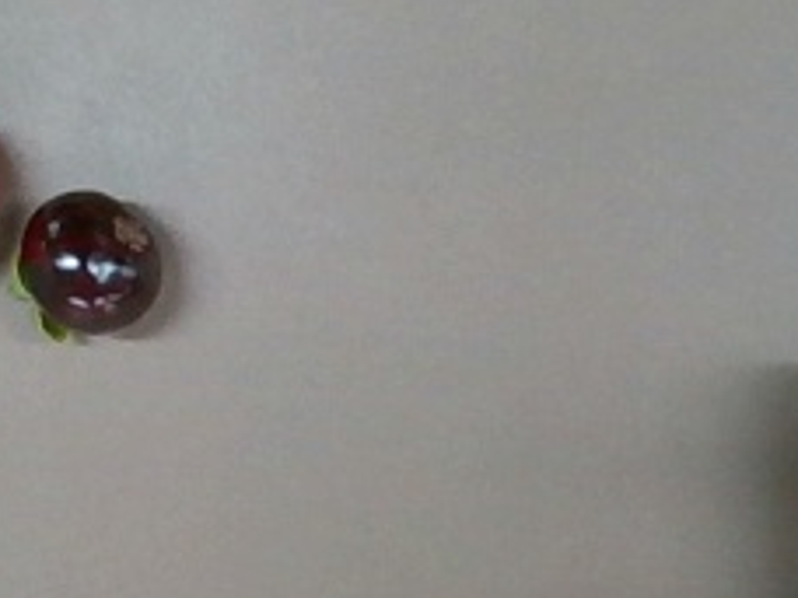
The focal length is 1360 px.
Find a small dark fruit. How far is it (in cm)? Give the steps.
Pixel: (85, 267)
Opposite edges: (15, 264), (159, 264)
Apparent size = 159 − 15 = 144 px
Actual size ≈ 5.9 cm
Depth = focal length × actual size / apparent size = 1360 × 5.9 / 144 = 55.7 cm
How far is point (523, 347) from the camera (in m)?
0.606
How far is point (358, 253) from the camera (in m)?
0.603
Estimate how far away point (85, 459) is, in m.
0.623
